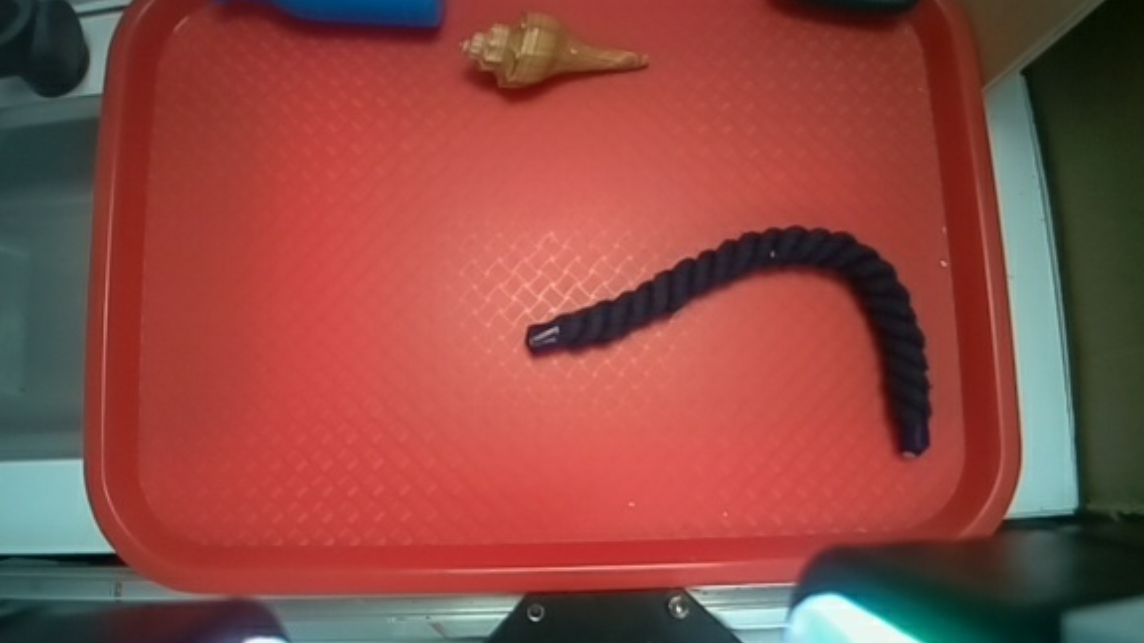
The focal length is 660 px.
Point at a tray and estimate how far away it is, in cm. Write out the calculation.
Location: (349, 484)
Opposite edges: (93, 270), (1000, 248)
Size in pixels = √((1000 - 93)² + (270 - 248)²) = 907 px
True size ≈ 42.7 cm
Depth = focal length · true size / size in pixels = 660 · 42.7 / 907 = 31.1 cm
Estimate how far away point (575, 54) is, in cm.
30.8
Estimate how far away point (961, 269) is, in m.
0.310
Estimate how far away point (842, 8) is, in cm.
31.3
